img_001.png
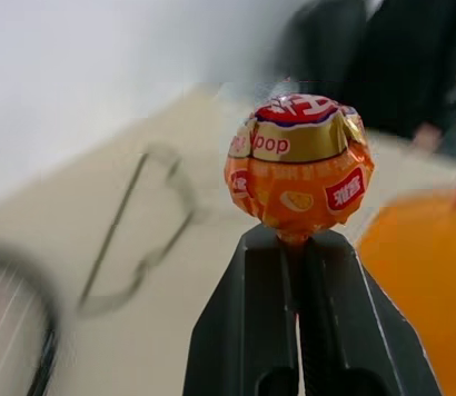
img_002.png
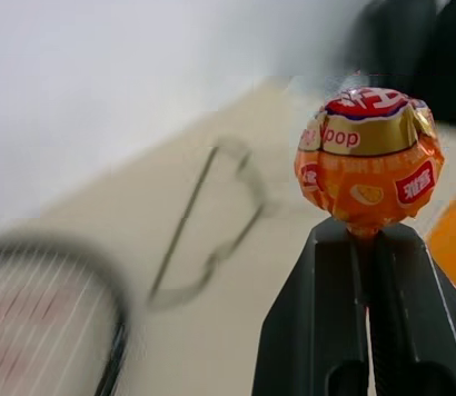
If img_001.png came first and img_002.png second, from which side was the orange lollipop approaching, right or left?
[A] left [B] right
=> A
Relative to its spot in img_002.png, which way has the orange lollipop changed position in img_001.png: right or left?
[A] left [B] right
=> A
